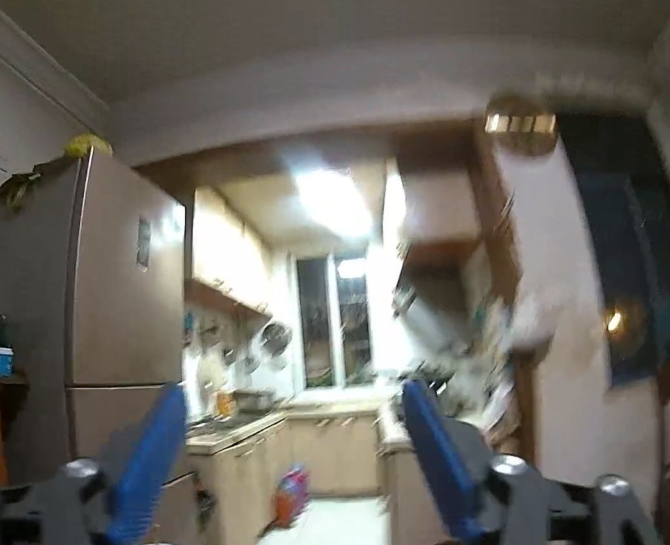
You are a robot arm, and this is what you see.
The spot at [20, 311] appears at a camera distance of ninety-two centimetres.
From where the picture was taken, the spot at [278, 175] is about one hundred ninety-two centimetres away.
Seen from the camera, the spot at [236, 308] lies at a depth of three hundred fourteen centimetres.
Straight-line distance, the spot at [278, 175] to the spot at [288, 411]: two hundred three centimetres.
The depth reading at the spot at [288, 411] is three hundred eleven centimetres.
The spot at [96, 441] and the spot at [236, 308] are two hundred thirty centimetres apart.
